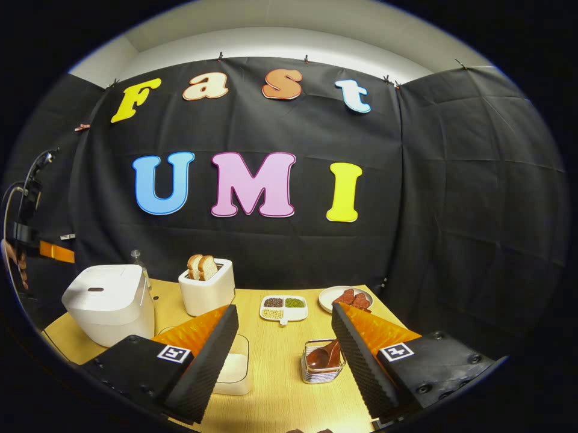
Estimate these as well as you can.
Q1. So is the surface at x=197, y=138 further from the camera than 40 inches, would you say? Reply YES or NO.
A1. NO.

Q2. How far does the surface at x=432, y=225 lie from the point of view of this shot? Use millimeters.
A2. The surface at x=432, y=225 sits about 748 millimeters away.

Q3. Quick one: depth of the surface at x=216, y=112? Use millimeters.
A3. It's roughly 711 millimeters from the lens.

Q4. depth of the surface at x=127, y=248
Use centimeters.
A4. Maybe 67.1 centimeters.

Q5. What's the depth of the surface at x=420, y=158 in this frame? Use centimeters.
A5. The surface at x=420, y=158 sits about 82.1 centimeters away.

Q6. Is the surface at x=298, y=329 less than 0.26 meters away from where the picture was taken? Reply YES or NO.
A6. NO.

